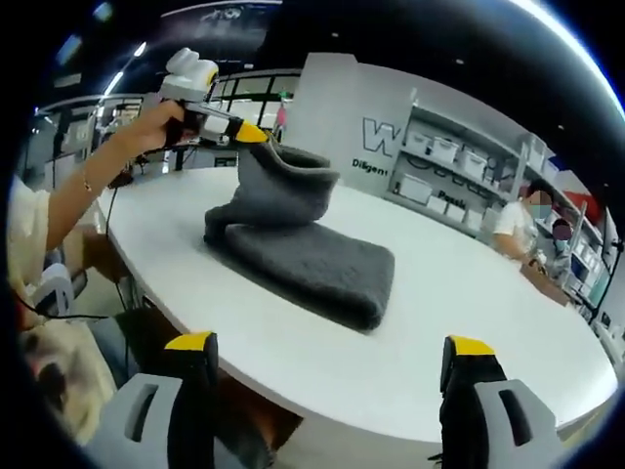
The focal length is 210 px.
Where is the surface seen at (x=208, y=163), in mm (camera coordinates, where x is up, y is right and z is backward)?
(964, -1399, -2101)

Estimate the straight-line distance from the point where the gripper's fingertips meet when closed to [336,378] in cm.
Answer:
5.9

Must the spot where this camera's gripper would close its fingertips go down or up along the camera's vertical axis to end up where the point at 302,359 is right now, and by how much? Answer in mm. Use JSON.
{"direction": "down", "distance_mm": 43}

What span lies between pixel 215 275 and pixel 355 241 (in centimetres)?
22.3

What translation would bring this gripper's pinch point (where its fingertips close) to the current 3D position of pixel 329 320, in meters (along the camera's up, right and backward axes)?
(-0.027, -0.005, -0.079)

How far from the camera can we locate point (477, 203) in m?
2.302

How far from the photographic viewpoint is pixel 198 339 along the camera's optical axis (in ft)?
0.280

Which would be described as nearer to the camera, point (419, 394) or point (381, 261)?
point (419, 394)

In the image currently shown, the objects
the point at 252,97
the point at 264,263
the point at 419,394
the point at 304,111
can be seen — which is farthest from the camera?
the point at 252,97

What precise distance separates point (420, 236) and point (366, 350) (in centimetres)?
55.2

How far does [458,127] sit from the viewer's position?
1.778 m

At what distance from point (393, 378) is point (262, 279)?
0.592ft

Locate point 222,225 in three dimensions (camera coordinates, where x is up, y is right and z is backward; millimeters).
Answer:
(26, -147, -275)

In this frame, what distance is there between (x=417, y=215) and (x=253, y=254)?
3.303 ft

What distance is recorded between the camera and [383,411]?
0.386 ft

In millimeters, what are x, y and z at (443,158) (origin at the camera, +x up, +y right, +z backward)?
(903, 1293, -1814)

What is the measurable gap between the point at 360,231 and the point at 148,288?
1.497ft

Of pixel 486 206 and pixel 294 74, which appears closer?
pixel 486 206

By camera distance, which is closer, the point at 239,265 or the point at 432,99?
the point at 239,265

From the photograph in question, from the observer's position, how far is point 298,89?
2.494 meters

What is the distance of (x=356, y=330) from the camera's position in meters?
0.202

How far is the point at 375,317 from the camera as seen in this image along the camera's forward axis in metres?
0.197

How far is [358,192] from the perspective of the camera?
114.3 cm

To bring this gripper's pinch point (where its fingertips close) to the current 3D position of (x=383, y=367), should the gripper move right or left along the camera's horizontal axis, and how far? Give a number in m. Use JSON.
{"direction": "right", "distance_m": 0.045}

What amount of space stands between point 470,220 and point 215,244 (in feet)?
8.954

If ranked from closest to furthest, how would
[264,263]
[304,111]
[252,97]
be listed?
[264,263]
[304,111]
[252,97]

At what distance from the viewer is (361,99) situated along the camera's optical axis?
2.386m
